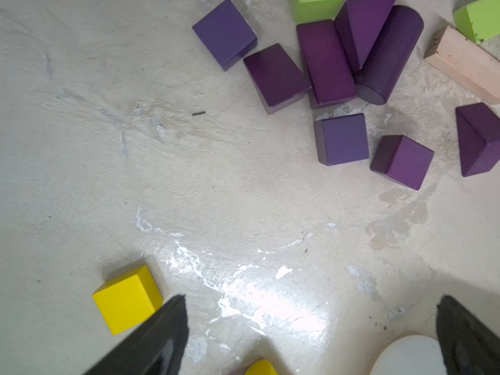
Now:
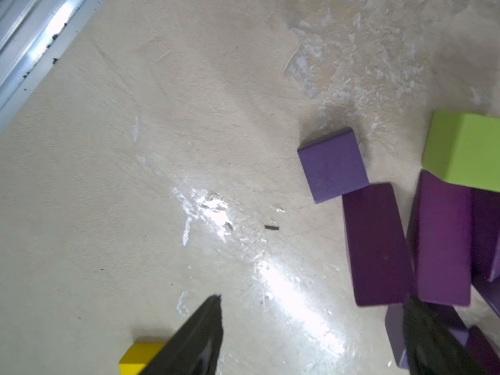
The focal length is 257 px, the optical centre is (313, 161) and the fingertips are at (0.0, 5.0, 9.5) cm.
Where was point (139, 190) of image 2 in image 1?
[66, 122]
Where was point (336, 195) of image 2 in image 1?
[238, 58]
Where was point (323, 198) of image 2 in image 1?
[229, 64]
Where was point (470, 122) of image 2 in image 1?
out of view
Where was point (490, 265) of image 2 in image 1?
[357, 58]
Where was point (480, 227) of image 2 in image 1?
[346, 42]
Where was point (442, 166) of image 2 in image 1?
out of view
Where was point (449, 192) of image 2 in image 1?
[317, 28]
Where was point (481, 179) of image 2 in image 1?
out of view
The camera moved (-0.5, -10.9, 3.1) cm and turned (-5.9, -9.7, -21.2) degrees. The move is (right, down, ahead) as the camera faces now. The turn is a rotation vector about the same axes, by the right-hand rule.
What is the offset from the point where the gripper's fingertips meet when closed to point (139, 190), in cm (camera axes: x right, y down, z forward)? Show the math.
In image 1: (66, 122)
Lens distortion: small
With the camera's turn undone = (66, 122) rotated by (5.9, 9.7, 21.2) degrees = (162, 29)
Disparity in y = 29 - 190 = -161 px
Pixels from centre = 29 - 161 = -132 px
Depth = (focal length * move down - pixels from centre * move ahead) / disparity = (257 * (-10.9) - (-132) * 3.1) / (-161) = (-2801.3 - (-409.2)) / (-161) = -2392.1 / (-161) = 14.9 cm
Right of the camera: about -10.2 cm
Down from the camera: about 1.5 cm
Offset = (right, down, depth) - fingertips = (-10.2, 1.5, 14.9) - (0.0, 5.0, 9.5) = (-10.2, -3.5, 5.4) cm
Would closing now pinch that exact spot? no
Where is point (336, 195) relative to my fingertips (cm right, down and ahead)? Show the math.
In image 1: (238, 58)
Lens distortion: small
With the camera's turn undone = (238, 58) rotated by (5.9, 9.7, 21.2) degrees = (328, 16)
Disparity in y = 16 - 195 = -179 px
Pixels from centre = 16 - 161 = -145 px
Depth = (focal length * move down - pixels from centre * move ahead) / disparity = (257 * (-10.9) - (-145) * 3.1) / (-179) = (-2801.3 - (-449.5)) / (-179) = -2351.8 / (-179) = 13.1 cm
Right of the camera = (x - centre x) * depth / focal length = (336 - 313) * 13.1 / 257 = 1.2 cm
Down from the camera = (y - centre y) * depth / focal length = (195 - 161) * 13.1 / 257 = 1.7 cm
Offset = (right, down, depth) - fingertips = (1.2, 1.7, 13.1) - (0.0, 5.0, 9.5) = (1.2, -3.3, 3.6) cm
Would closing now pinch that exact spot? no
